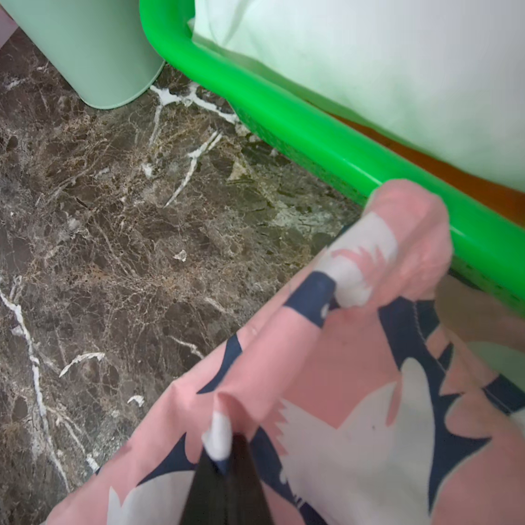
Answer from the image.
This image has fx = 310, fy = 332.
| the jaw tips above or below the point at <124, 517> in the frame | above |
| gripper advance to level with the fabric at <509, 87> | 4.8cm |
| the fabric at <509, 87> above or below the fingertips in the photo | above |
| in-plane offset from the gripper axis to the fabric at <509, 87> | right 8.8cm / up 9.4cm |
